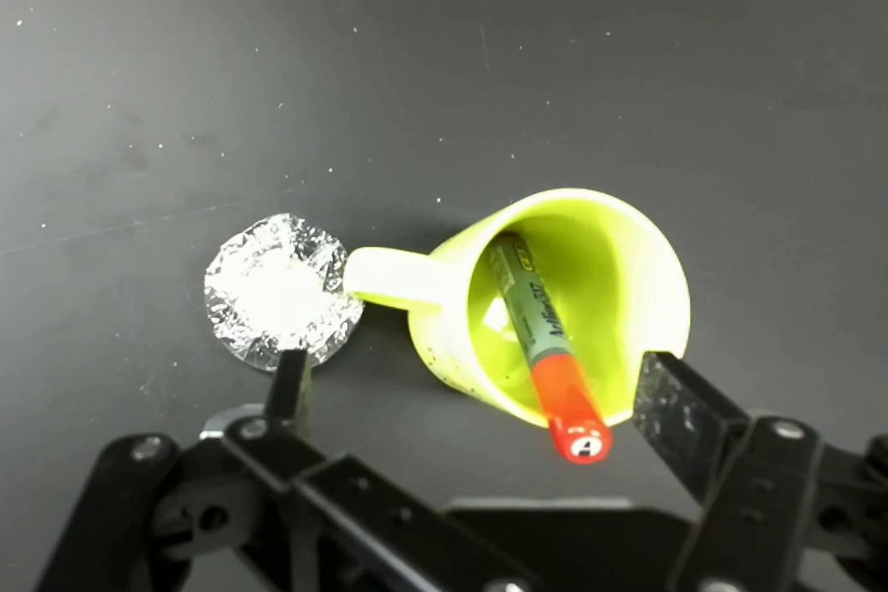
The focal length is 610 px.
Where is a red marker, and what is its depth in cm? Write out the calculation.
Position in the image: (542, 339)
Edges: (528, 359), (569, 340)
Apparent size = √((569 - 528)² + (359 - 340)²) = 45 px
Physical size ≈ 1.6 cm
Distance = focal length × physical size / apparent size = 610 × 1.6 / 45 = 21.7 cm
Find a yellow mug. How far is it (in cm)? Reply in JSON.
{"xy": [599, 281], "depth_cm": 25.3}
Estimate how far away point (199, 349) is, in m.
0.29
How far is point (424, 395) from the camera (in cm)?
30.4
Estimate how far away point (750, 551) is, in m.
0.08
